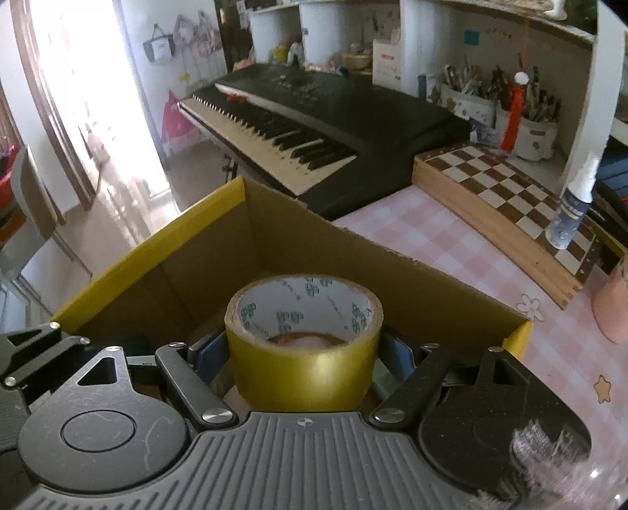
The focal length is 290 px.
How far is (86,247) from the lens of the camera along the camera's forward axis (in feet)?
5.364

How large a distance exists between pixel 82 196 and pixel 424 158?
8.431ft

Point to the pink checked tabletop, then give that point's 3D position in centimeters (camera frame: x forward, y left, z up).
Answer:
(451, 244), at (31.8, -17.7, 2.0)

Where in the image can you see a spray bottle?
[573,207]

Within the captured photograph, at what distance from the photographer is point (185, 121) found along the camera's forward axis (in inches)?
78.43

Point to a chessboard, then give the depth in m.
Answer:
(507,196), 0.303 m

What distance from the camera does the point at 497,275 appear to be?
0.280m

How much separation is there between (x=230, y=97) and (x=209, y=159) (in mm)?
1516

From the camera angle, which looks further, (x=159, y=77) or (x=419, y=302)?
(x=159, y=77)

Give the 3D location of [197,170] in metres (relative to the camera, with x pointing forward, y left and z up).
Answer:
(2.053, 0.800, 0.686)

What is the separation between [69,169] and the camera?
67.31 inches

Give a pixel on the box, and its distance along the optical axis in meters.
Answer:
[393,275], 0.173 meters

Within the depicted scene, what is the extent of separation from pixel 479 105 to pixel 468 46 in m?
0.224

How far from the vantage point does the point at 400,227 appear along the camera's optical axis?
346 millimetres

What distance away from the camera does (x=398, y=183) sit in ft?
1.303

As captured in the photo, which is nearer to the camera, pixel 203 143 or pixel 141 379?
pixel 141 379

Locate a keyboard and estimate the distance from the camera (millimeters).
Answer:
(314,121), 518 millimeters

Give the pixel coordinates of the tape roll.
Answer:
[304, 345]

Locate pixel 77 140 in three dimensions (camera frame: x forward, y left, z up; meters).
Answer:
(1.980, 2.129, 1.139)

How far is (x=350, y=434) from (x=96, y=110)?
9.812 feet

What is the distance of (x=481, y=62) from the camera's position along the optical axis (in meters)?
0.493

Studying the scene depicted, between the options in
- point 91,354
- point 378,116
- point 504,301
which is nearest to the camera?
point 91,354

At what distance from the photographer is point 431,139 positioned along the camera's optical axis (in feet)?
1.336
